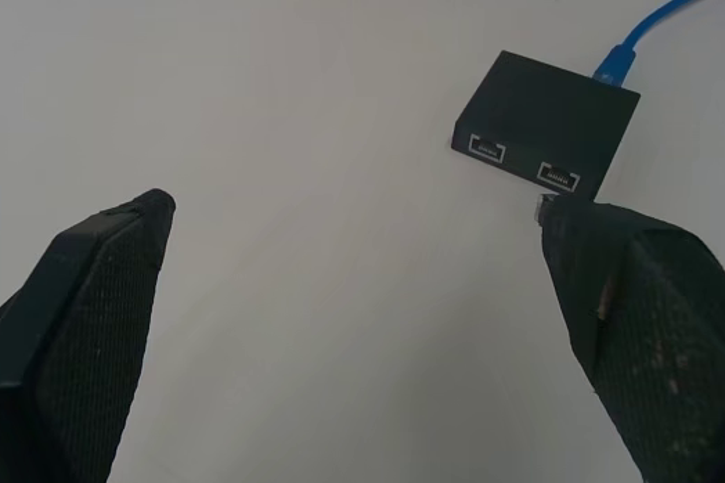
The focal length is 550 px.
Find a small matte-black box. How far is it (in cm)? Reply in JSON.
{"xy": [543, 122], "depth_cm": 19.4}
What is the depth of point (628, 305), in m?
0.071
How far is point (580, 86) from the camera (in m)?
0.200
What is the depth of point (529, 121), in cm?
19.5
